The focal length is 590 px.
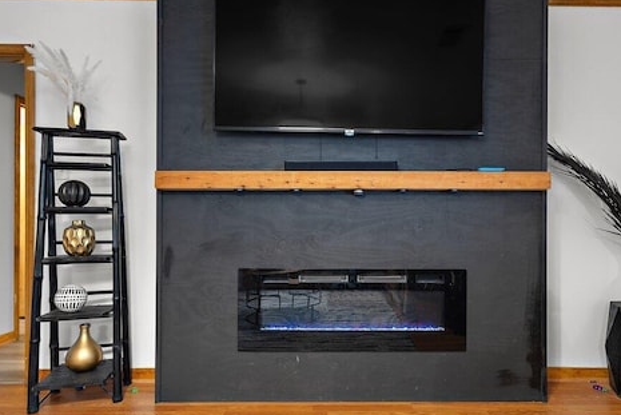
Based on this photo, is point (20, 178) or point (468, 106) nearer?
point (468, 106)

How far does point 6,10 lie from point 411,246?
2.76 meters

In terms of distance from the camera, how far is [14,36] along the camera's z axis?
3.64 m

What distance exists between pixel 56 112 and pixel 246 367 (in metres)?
1.91

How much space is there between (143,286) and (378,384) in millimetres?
1521

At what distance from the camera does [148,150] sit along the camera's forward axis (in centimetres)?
360

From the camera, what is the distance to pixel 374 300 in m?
3.15

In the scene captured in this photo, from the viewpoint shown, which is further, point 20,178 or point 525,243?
point 20,178

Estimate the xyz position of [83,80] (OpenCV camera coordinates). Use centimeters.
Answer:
(-127, -71, 344)

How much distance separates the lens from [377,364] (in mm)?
3098

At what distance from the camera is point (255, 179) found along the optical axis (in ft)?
9.97

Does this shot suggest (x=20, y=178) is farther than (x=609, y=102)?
Yes

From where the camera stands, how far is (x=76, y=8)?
3632mm

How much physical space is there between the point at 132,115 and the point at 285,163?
107cm

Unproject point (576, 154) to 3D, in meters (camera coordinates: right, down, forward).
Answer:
(1.61, -0.33, 3.49)

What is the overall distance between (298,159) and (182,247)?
2.54 feet

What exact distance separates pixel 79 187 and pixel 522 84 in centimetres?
242

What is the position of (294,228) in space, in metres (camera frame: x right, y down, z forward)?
(-0.08, 0.11, 3.15)

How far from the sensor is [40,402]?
314 centimetres

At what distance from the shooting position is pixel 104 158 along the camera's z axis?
12.0 feet

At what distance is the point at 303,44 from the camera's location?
3.10 m
